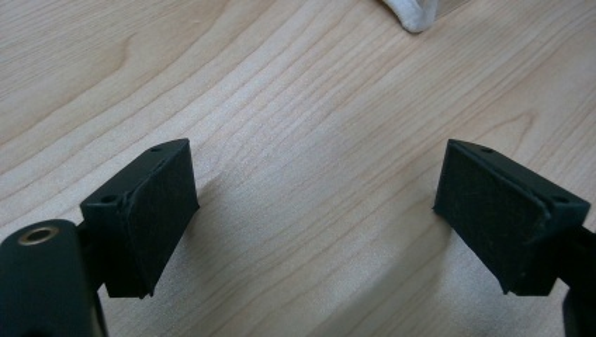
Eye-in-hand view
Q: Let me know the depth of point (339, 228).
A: 10.5 cm
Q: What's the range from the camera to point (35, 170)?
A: 11.1 cm
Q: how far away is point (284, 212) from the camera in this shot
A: 10.6 cm
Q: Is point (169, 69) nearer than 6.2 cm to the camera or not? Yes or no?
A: no
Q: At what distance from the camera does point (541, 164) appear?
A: 11.5 cm
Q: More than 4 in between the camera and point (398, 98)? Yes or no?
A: yes
